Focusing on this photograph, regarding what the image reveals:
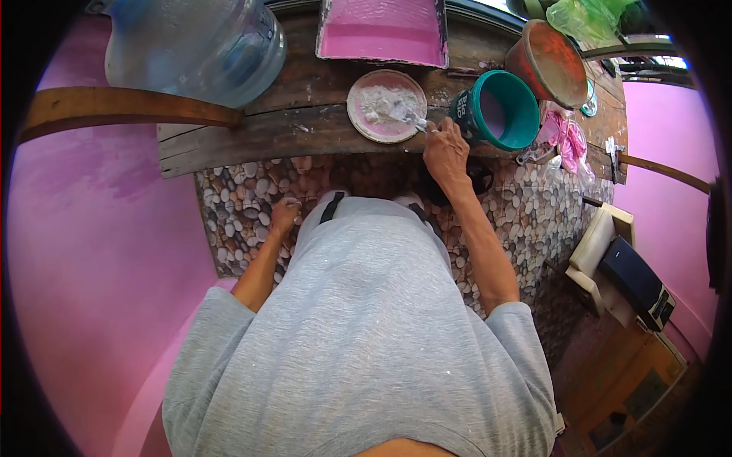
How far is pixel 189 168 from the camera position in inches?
20.27

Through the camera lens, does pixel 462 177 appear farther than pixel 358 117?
No

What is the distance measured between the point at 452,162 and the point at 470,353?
0.282 metres

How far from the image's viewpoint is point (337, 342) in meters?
0.187

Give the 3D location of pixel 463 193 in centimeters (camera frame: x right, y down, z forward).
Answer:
(15.4, -6.5, 35.0)

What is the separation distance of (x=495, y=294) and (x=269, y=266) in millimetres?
409

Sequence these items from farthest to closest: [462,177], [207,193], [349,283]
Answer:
[207,193] → [462,177] → [349,283]

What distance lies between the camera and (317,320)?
0.646ft

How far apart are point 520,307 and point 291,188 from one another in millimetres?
1213

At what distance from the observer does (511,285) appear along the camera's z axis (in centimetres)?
32.5

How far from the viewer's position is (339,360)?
164mm

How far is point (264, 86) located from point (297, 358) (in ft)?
1.723

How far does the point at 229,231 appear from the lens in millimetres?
1318

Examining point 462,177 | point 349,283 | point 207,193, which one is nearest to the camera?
point 349,283

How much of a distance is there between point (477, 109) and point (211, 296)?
0.516m

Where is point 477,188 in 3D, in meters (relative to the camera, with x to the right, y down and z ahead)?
(0.572, -0.233, 1.106)

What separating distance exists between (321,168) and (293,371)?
1175mm

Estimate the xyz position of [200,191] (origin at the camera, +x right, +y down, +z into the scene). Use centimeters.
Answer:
(-107.2, -27.3, 120.6)

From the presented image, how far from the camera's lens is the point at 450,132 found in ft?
1.124

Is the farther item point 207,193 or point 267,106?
point 207,193

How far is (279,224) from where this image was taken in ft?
1.663

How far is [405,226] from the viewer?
1.133ft
